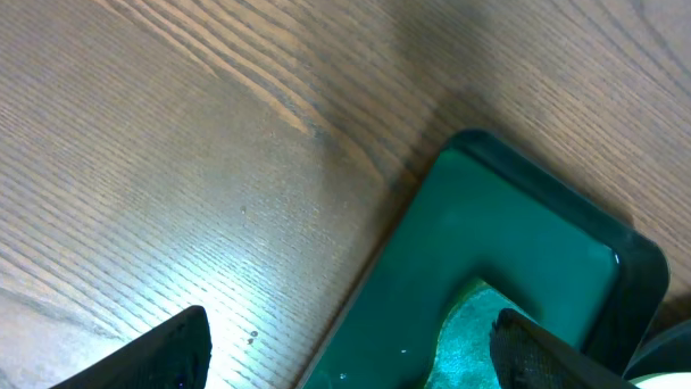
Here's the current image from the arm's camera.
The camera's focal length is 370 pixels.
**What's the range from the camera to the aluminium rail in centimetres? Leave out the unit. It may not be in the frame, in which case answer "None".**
None

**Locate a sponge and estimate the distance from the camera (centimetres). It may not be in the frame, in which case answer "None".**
[468, 345], 24.4 centimeters

